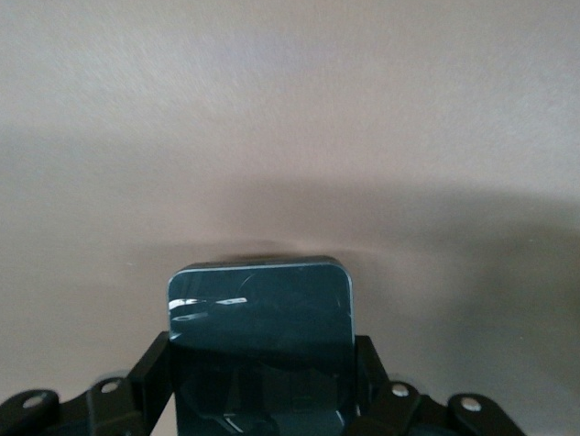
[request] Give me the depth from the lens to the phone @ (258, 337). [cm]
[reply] Around 13.8 cm
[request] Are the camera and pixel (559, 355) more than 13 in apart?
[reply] No
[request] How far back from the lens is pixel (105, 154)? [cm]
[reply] Around 16.9 cm
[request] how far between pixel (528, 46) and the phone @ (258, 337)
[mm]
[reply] Around 173 mm
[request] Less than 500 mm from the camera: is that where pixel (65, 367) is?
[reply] Yes
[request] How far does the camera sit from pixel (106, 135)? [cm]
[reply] Around 16.7 cm
